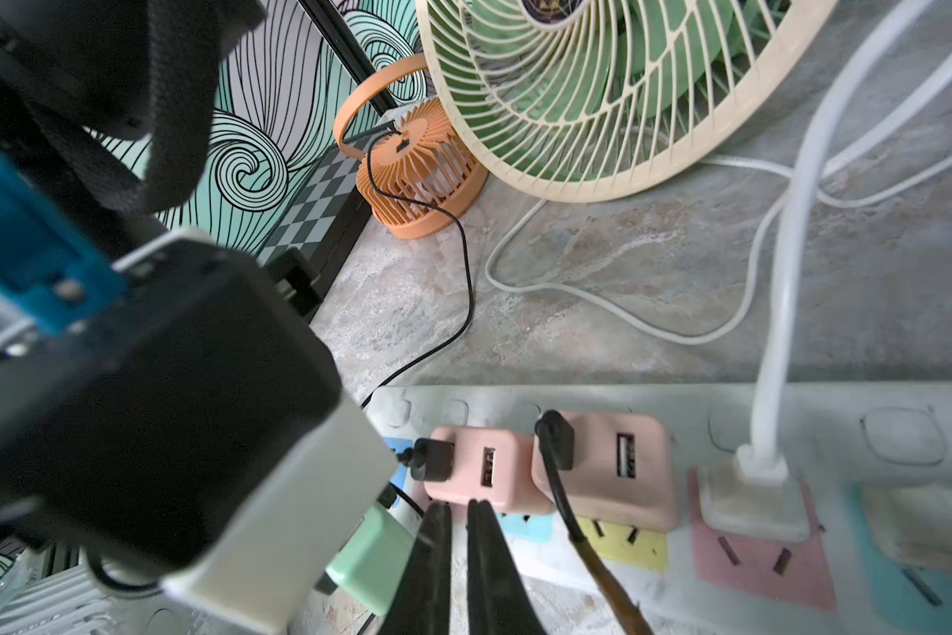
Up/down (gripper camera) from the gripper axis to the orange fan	Up.
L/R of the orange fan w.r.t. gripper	Left.
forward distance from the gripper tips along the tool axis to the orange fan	29.3 centimeters.
